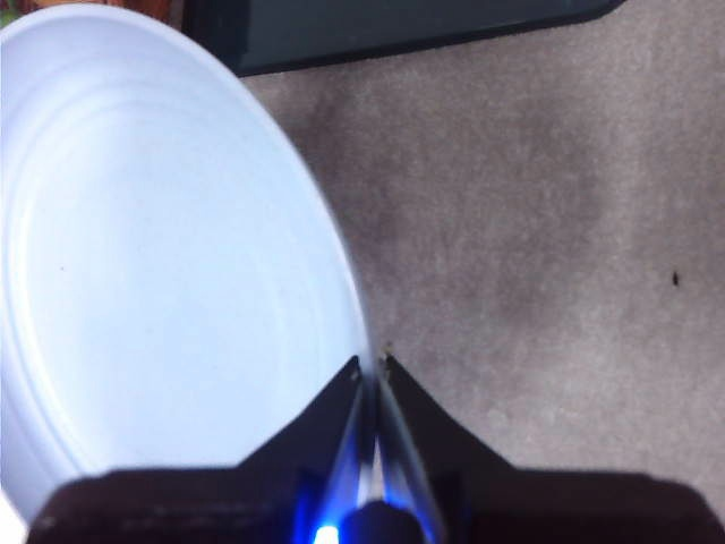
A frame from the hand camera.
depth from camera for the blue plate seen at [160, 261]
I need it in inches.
7.0 in.
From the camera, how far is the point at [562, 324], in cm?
22.7 cm.
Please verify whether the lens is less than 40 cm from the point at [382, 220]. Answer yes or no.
Yes.
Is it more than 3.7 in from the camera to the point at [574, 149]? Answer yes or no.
Yes.
